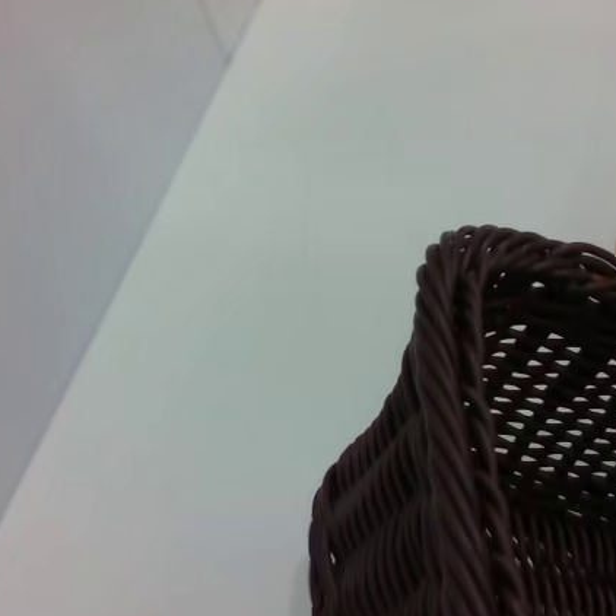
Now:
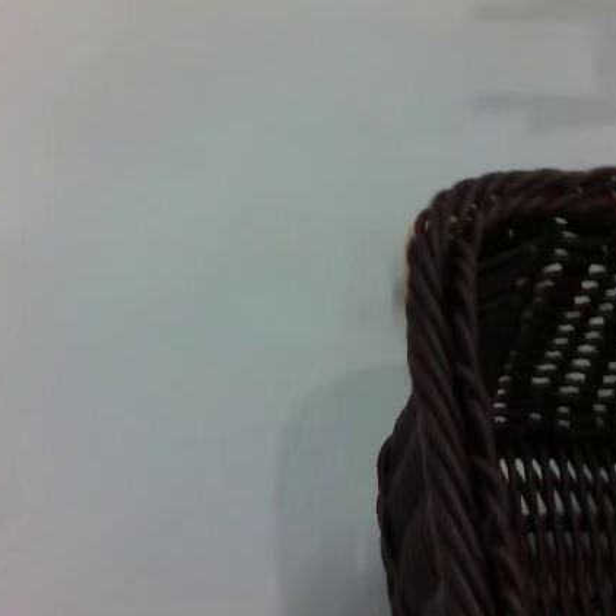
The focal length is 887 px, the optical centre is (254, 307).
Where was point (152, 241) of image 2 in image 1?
[375, 232]
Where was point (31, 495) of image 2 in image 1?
[264, 442]
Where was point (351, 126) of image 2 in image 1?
[571, 129]
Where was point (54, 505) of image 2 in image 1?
[283, 452]
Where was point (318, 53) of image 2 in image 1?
[542, 60]
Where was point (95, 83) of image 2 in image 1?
[330, 93]
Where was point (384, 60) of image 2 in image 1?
[609, 66]
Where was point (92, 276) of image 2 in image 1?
[321, 261]
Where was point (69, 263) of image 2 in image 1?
[301, 249]
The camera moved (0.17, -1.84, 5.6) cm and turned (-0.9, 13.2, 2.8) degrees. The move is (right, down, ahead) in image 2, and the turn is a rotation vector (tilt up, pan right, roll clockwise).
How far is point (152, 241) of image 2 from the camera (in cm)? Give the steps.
In image 1: (375, 232)
Lens distortion: small
Corrected for the turn = (375, 232) rotated by (0.9, -13.2, -2.8) degrees = (166, 217)
Parallax in y = 217 - 241 = -24 px
Pixels from centre = 217 - 307 = -90 px
Depth = (focal length × move down - pixels from centre × move ahead) / parallax = (887 × (-1.84) - (-90) × 5.6) / (-24) = (-1632.08 - (-504)) / (-24) = -1128.08 / (-24) = 47.0 cm
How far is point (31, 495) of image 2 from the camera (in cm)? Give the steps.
In image 1: (264, 442)
Lens distortion: small
Corrected for the turn = (264, 442) rotated by (0.9, -13.2, -2.8) degrees = (63, 435)
Parallax in y = 435 - 495 = -60 px
Pixels from centre = 435 - 307 = 128 px
Depth = (focal length × move down - pixels from centre × move ahead) / parallax = (887 × (-1.84) - 128 × 5.6) / (-60) = (-1632.08 - 716.8) / (-60) = -2348.88 / (-60) = 39.1 cm
